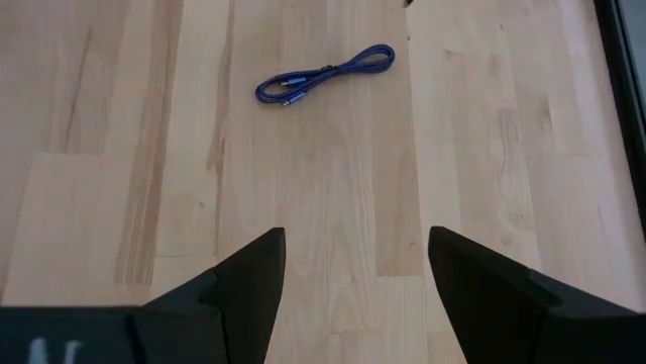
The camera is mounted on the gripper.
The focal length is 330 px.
Which is farther from the spot the photo was taken from, the surface at 619,43 or the surface at 259,285? Tell me briefly. The surface at 619,43 is the more distant one.
Which of these two is further from the camera: the surface at 497,102, the surface at 239,78? Tell me briefly. The surface at 497,102.
the camera and the surface at 534,199 less than 17 cm apart? Write 1 for yes and 0 for no. 0
How far does the camera sit from the surface at 211,147? Tell me briefly. That's 28.5 cm.
Distance, the surface at 563,190 to the surface at 619,43? Tell me briefly. Roughly 23.3 cm in a straight line.
